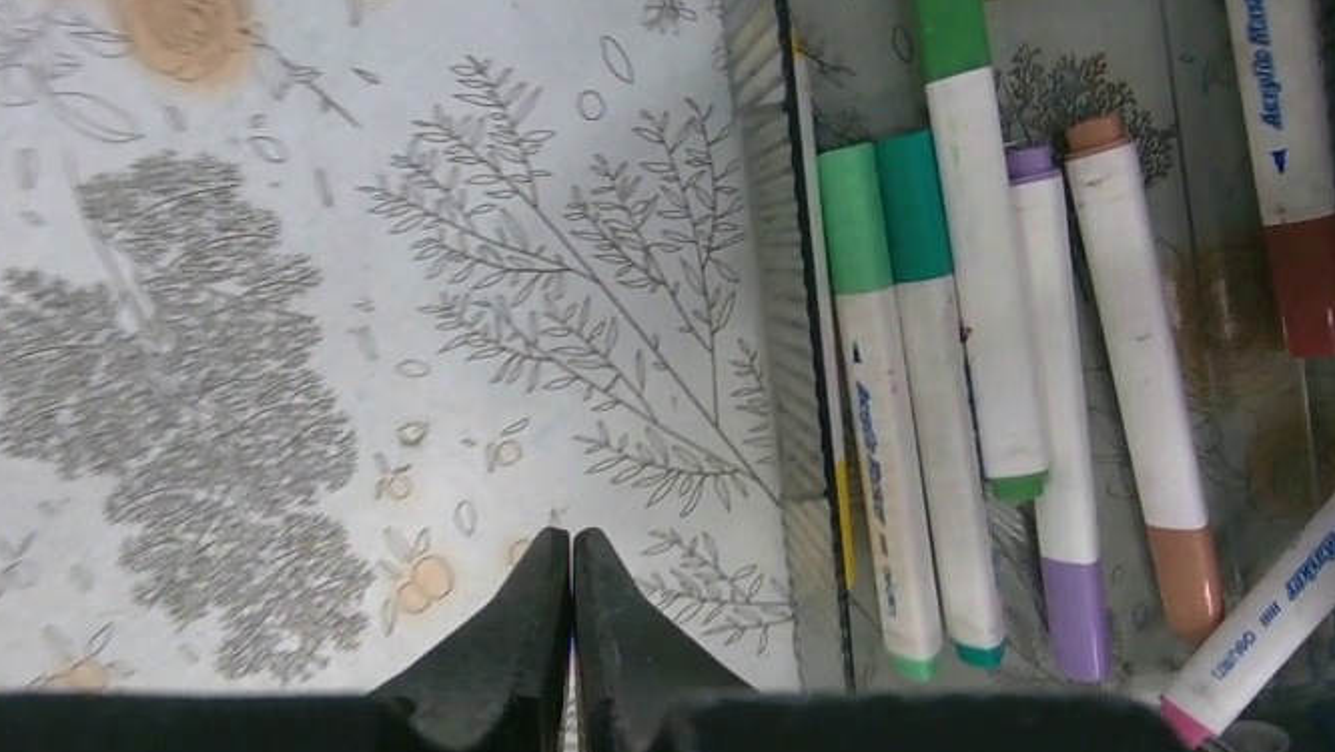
[INFO] depth at the purple marker at (1065, 510): 19.2 centimeters
[INFO] the brown marker at (1107, 187) maximum length: 12.1 centimeters
[INFO] measured distance the brown marker at (1107, 187) to the purple marker at (1065, 510): 6.9 centimeters
